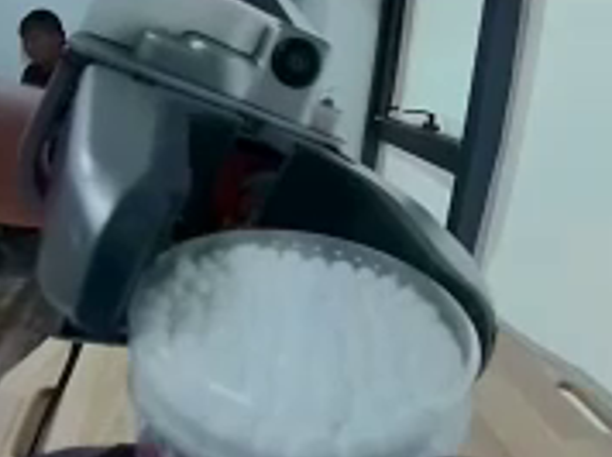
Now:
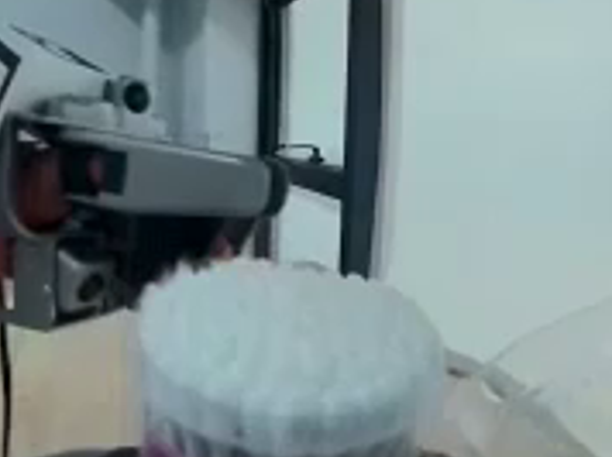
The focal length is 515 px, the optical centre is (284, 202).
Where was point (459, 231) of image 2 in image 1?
[576, 226]
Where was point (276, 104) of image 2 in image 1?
[394, 64]
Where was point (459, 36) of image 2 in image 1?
[605, 19]
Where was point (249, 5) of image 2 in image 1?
out of view
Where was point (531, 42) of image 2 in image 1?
out of view
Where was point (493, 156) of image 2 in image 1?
out of view
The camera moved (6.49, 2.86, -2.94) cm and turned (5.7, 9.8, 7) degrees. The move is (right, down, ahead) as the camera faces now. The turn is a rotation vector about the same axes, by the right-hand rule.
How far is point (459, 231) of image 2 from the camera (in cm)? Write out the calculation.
Match in image 1: (576, 226)
Lens distortion: too large to triangulate
Estimated depth ≈ 127.9 cm
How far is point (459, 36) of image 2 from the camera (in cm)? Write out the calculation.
Match in image 1: (605, 19)
Lens distortion: too large to triangulate
Estimated depth ≈ 124.2 cm
